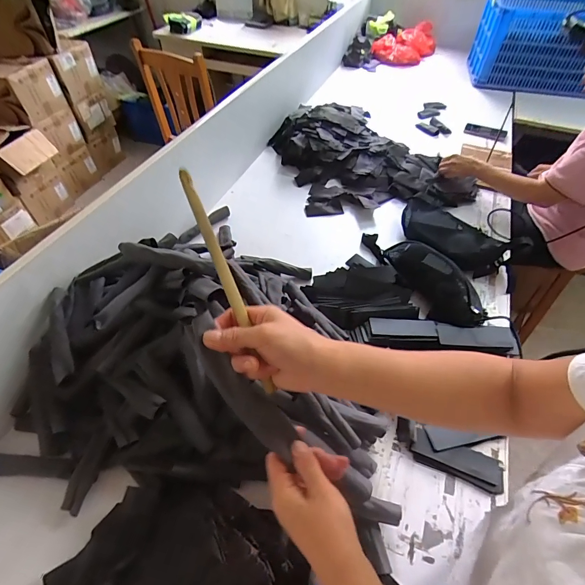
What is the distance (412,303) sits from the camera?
835mm

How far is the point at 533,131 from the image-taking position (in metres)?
1.626

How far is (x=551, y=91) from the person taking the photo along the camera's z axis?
1.673 m

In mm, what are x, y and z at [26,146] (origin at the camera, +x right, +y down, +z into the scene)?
(-1454, -799, 1936)

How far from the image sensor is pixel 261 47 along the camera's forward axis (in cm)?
214.0

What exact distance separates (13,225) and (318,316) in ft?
6.848

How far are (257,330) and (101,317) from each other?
0.320 m

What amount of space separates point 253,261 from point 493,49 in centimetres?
167.0

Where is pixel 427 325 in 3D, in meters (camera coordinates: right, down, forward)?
(0.301, 0.073, 0.789)

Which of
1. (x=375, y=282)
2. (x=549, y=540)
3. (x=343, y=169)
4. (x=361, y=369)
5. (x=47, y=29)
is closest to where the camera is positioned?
(x=549, y=540)

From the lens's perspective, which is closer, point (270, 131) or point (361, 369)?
point (361, 369)

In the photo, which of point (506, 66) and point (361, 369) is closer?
point (361, 369)

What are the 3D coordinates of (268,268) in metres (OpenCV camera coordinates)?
(-0.060, -0.063, 0.905)

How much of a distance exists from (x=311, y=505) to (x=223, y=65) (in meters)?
2.563

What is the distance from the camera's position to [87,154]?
2.359 metres

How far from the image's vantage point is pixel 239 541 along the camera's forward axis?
0.480m

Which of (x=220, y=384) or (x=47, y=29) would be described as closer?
(x=220, y=384)

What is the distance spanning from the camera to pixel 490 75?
171.8 centimetres

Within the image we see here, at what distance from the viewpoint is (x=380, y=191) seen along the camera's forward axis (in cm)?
116.9

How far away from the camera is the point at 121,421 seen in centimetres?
58.2

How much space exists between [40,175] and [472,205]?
228.4 cm

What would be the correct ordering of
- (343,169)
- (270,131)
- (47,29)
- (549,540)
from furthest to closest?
1. (47,29)
2. (270,131)
3. (343,169)
4. (549,540)

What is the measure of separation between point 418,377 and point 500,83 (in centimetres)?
195.9
